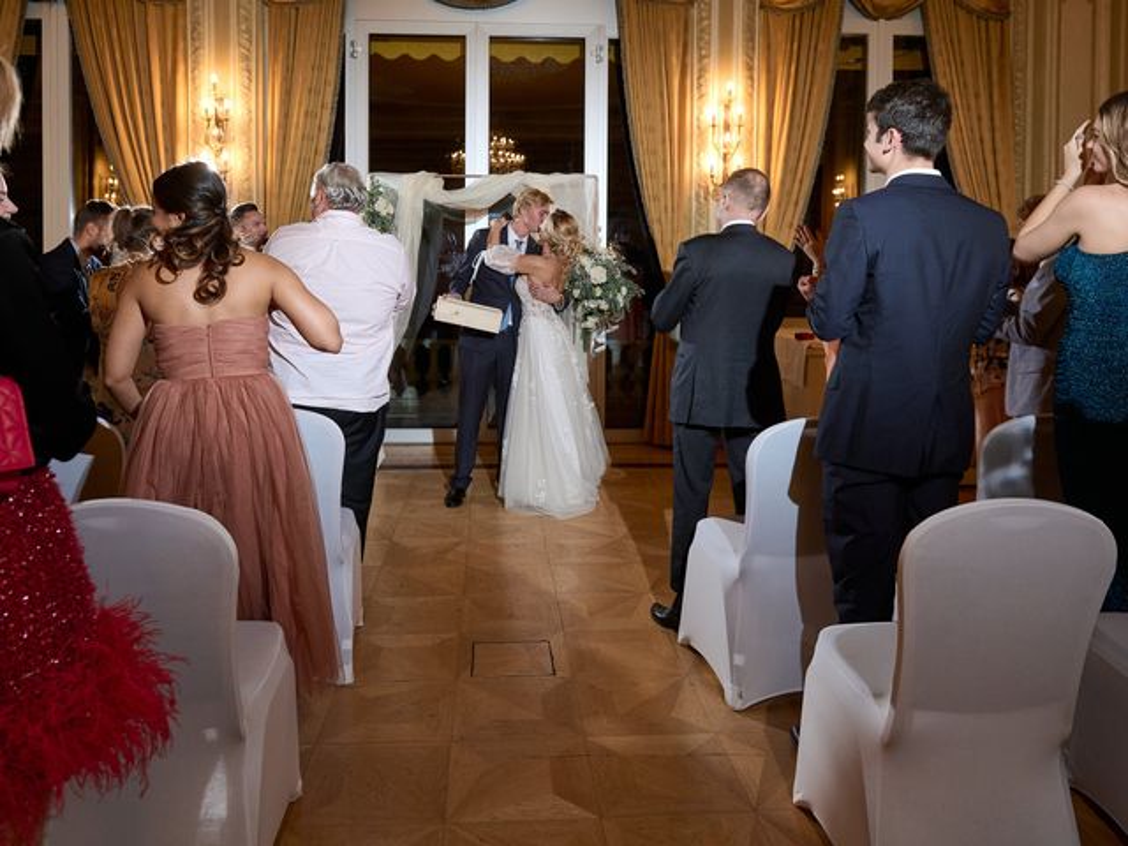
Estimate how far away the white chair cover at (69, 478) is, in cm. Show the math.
Edges: (76, 455), (76, 502)
Physical size: about 13.2 cm
Size in the image = 502 - 455 = 47 px
Focal length: about 1210 px
Distance = focal length * physical size / size in the image = 1210 * 13.2 / 47 = 339.8 cm
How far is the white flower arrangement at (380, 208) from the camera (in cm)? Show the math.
Edges: (381, 181), (378, 231)
Physical size: about 31.1 cm
Size in the image = sqrt((381 - 378)^2 + (231 - 181)^2) = 50 px
Distance = focal length * physical size / size in the image = 1210 * 31.1 / 50 = 752.6 cm
